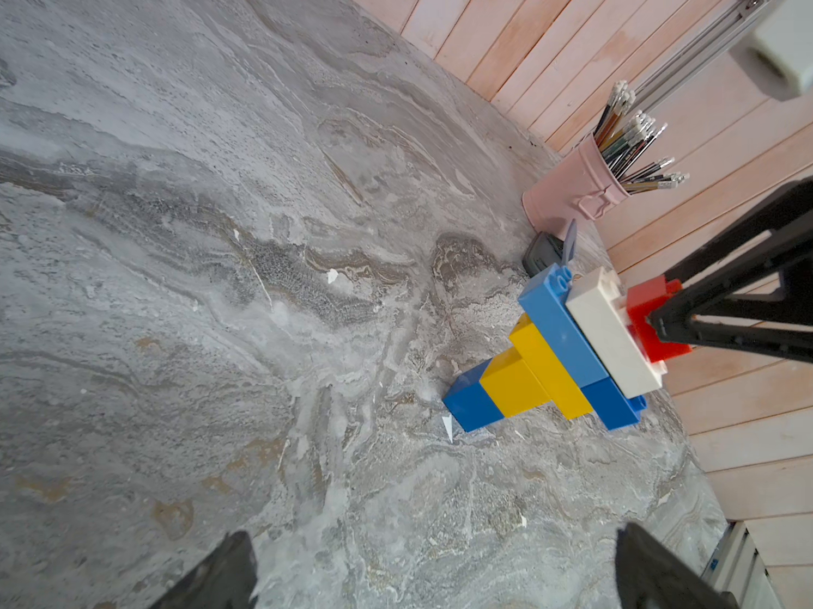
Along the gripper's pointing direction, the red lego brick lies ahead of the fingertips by 113 millimeters.
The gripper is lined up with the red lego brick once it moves 109 millimeters to the right and 21 millimeters up.
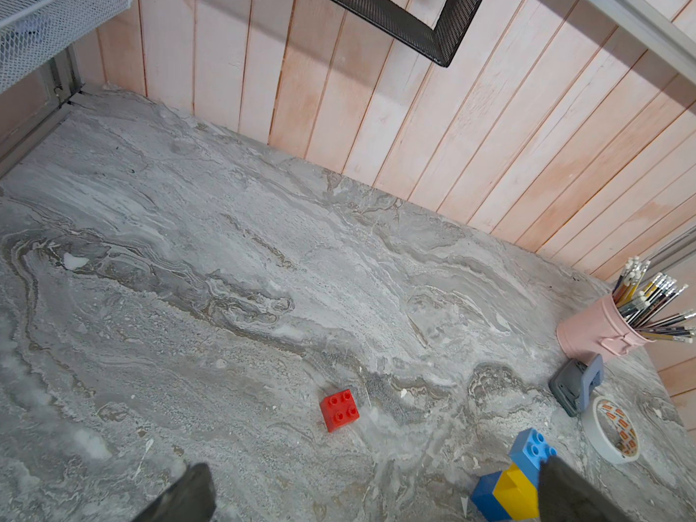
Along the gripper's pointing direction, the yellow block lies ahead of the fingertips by 139 millimeters.
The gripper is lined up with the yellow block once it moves 139 millimeters to the right and 229 millimeters down.
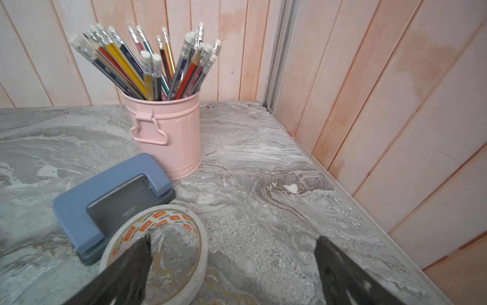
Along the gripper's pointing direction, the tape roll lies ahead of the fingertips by 80 millimeters.
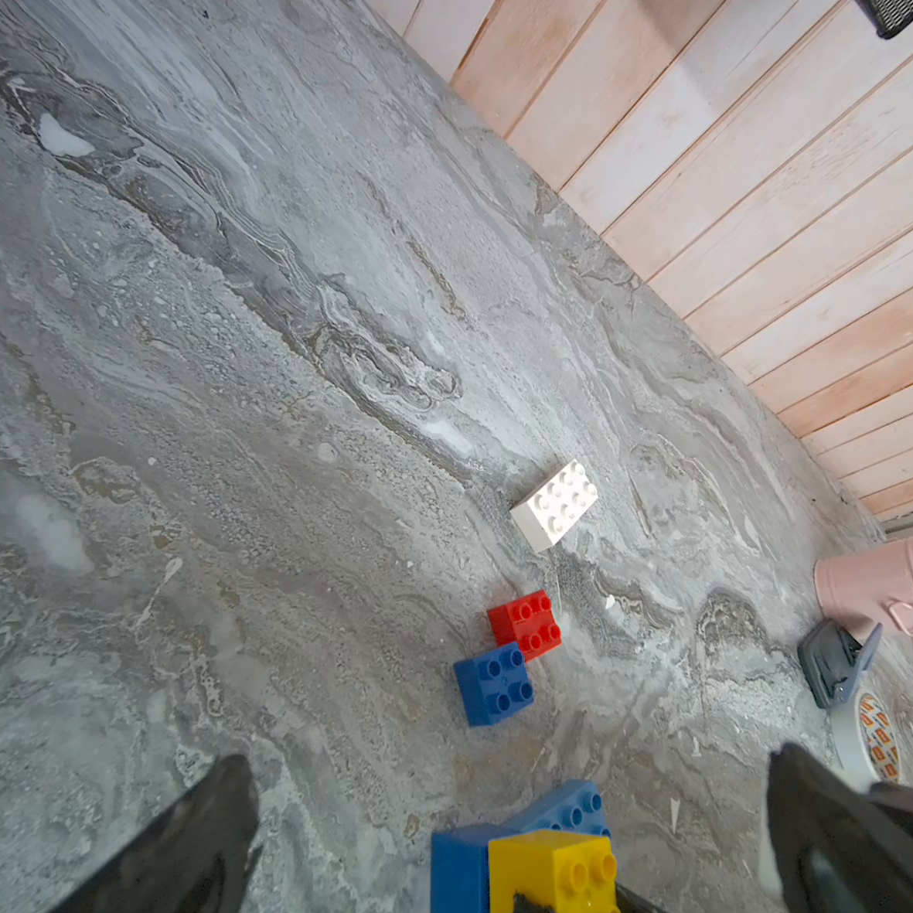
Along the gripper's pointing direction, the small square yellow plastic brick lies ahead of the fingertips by 45 millimeters.
